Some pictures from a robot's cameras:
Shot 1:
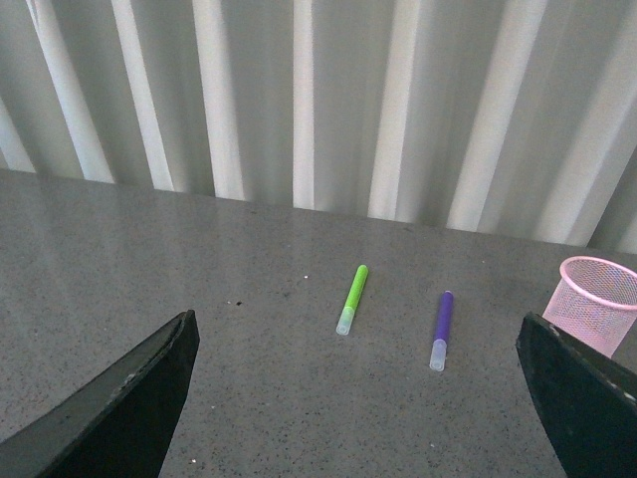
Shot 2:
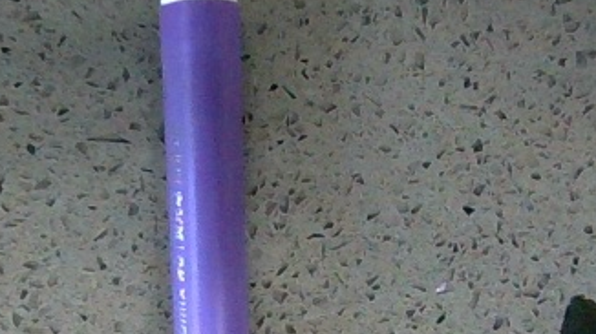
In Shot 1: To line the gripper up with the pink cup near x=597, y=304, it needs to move 28cm to the right.
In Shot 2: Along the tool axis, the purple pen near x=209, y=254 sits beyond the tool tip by 4cm.
